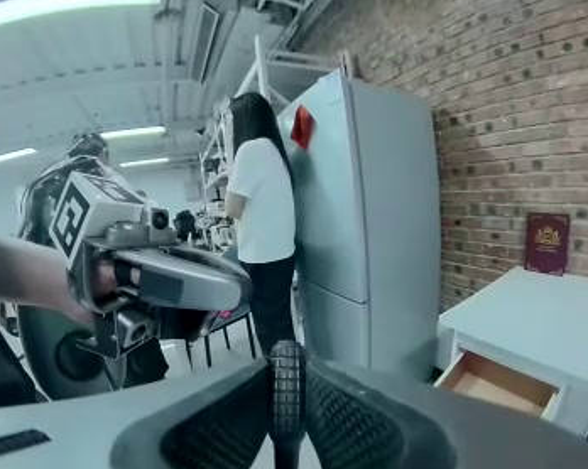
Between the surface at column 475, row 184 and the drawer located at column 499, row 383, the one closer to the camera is the drawer located at column 499, row 383.
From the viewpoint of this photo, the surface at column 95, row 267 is 181 millimeters away.
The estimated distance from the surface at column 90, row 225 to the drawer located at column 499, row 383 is 940 millimeters.
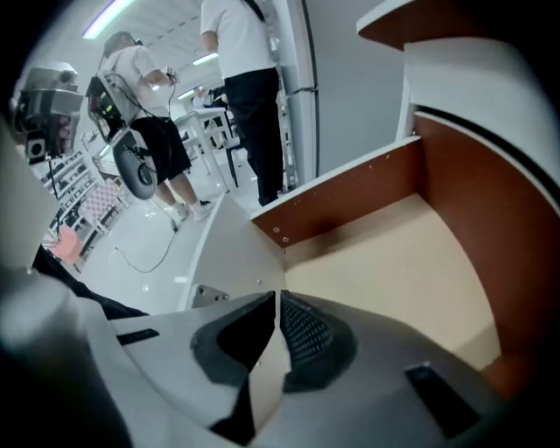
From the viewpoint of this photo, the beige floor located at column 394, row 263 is 137 millimeters away.
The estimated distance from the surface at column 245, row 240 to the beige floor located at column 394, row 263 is 202 millimeters.
